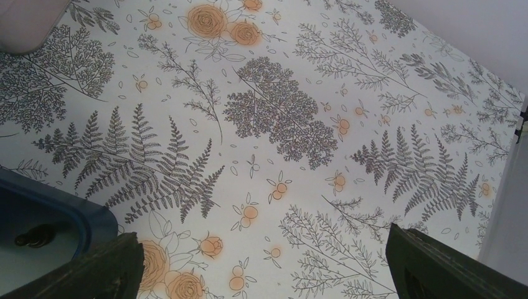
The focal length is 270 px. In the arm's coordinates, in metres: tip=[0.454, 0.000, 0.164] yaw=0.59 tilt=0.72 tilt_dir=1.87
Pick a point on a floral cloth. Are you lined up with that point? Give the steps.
Floral cloth: at (270, 126)
Spot straight below the gripper: (231, 230)
Gap right in the picture ~ 0.035 m
Gap up in the picture ~ 0.098 m
Picture right, in the arm's axes = (cos(yaw), sin(yaw)) = (cos(0.59), sin(0.59)) = (0.831, 0.556)
Picture up, in the arm's axes = (-sin(yaw), cos(yaw)) = (-0.556, 0.831)
Move = gap right * picture right + gap up * picture up = 0.035 * (0.831, 0.556) + 0.098 * (-0.556, 0.831) = (-0.025, 0.101) m
New position = tip + move = (0.454, 0.000) + (-0.025, 0.101) = (0.429, 0.101) m
Distance to move = sqrt((-0.025)**2 + 0.101**2) = 0.104 m
Lined up (within 0.02 m)? 0.104 >= 0.02, so no
